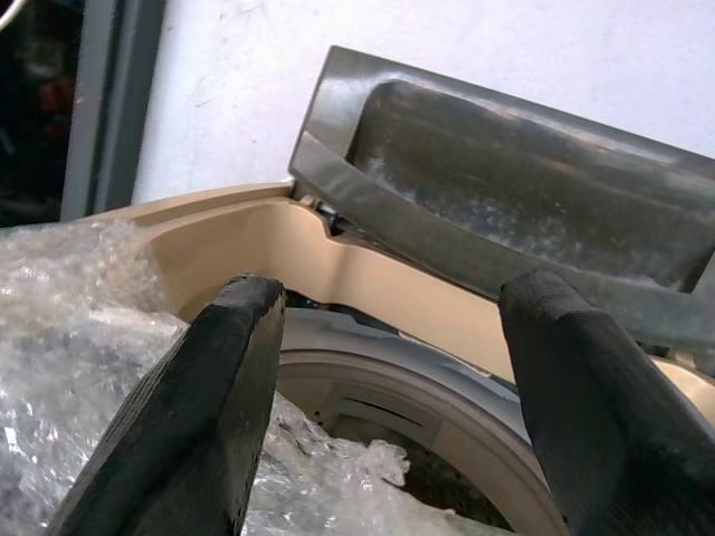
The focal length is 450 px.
Who's closer to the camera, the surface at (617, 154) or the surface at (132, 154)? Answer: surface at (617, 154)
Guess how far the surface at (572, 34) is from the lens. Answer in centimeters. Digits only. Answer: 52
From the surface at (617, 154), how far is the surface at (463, 288)? Answer in centimeters. Digits only. Answer: 18
What depth would a depth sensor at the camera report for the surface at (463, 288)? Answer in centimeters. Digits only. Answer: 41
Tell which is farther away: the surface at (60, 89) or the surface at (241, 359). Answer: surface at (60, 89)
How far is the surface at (688, 229) from where the picture was taken? Answer in centimeters. Digits only. Answer: 38
If you measured straight from the surface at (132, 154) to the surface at (572, 34) with a ruler, what would you get? Answer in centimeters. Digits only. Answer: 68
